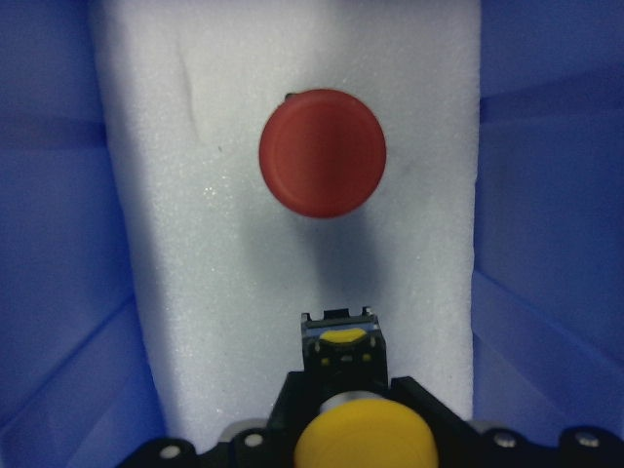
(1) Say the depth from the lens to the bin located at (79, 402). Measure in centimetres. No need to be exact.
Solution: 17 centimetres
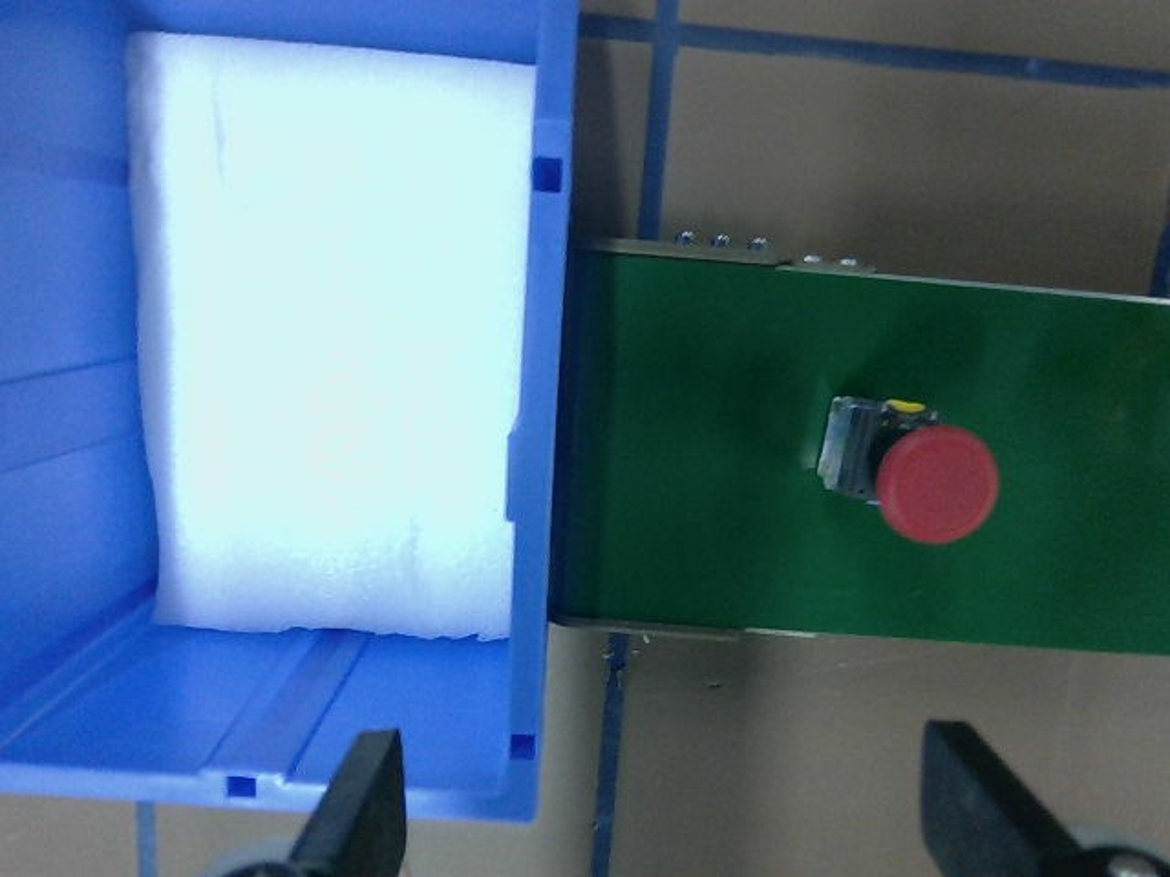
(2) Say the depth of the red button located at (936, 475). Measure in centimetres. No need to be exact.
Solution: 28 centimetres
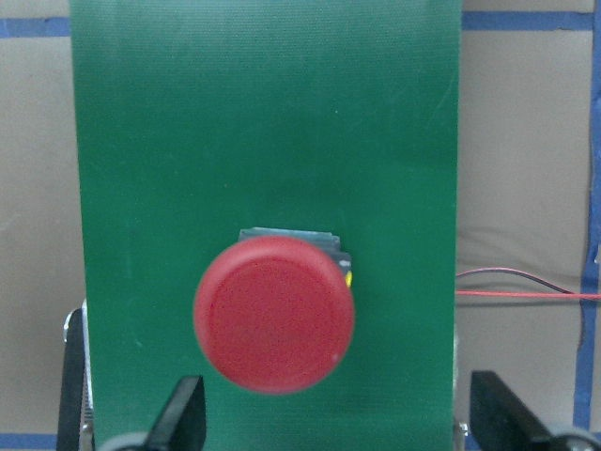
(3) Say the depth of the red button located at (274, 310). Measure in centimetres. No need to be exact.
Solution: 13 centimetres
